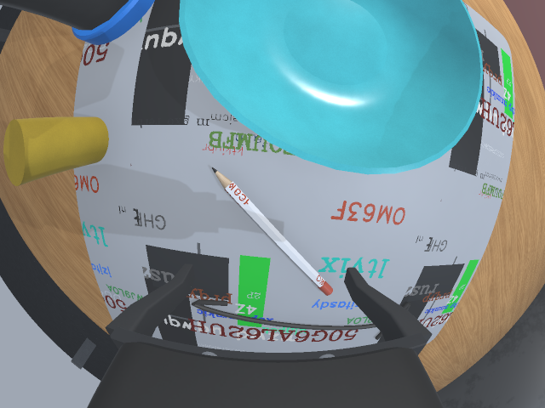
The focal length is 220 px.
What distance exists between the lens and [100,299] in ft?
0.617

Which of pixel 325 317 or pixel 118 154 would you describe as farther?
pixel 325 317

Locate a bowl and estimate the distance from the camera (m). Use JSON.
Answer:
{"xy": [341, 76], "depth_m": 0.120}

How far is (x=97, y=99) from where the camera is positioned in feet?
0.401

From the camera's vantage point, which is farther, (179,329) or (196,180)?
(179,329)

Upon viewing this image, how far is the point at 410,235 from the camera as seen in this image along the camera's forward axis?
6.33 inches

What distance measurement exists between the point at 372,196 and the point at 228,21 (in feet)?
0.503

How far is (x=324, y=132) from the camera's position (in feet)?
0.364

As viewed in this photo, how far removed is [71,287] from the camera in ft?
0.611

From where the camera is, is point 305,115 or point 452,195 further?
point 452,195

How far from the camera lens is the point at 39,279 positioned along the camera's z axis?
1256mm

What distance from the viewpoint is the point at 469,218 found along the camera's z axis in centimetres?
15.8

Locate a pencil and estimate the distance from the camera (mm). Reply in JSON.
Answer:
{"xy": [272, 232], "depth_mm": 149}

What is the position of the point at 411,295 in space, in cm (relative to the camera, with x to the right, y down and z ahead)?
(14.8, 9.7, 18.3)

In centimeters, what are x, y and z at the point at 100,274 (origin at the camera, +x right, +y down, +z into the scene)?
(-18.5, 7.7, 17.4)

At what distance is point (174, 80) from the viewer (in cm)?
12.3

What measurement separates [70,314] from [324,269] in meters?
2.780

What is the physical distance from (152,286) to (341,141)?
20.0 cm

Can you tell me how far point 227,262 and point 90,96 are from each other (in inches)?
7.33

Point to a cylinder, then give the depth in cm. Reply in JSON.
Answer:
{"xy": [52, 146], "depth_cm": 7.7}
